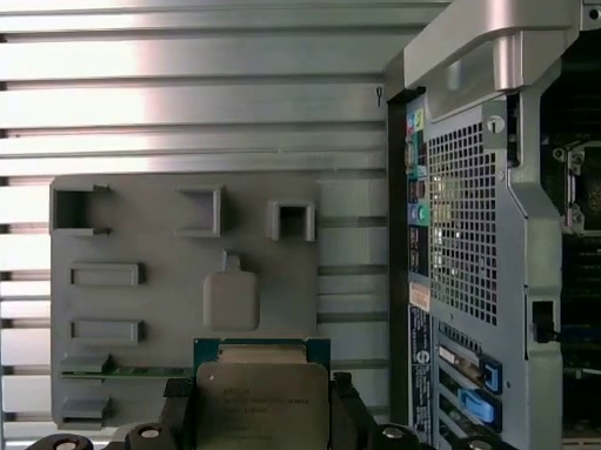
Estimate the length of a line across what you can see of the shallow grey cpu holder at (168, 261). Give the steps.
Actual span: about 21.6 cm
Edge pixels: (52, 301), (316, 299)
Span in the image = sqrt((316 - 52)^2 + (301 - 299)^2) = 264 px
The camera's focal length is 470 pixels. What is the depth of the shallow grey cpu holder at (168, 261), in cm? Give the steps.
Depth = focal length * actual span / span in the image = 470 * 21.6 / 264 = 38.5 cm
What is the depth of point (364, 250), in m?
0.388
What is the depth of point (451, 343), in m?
0.334
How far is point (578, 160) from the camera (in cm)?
36.1
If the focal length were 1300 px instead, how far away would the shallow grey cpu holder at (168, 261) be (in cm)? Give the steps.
Depth = focal length * actual span / span in the image = 1300 * 21.6 / 264 = 106.4 cm
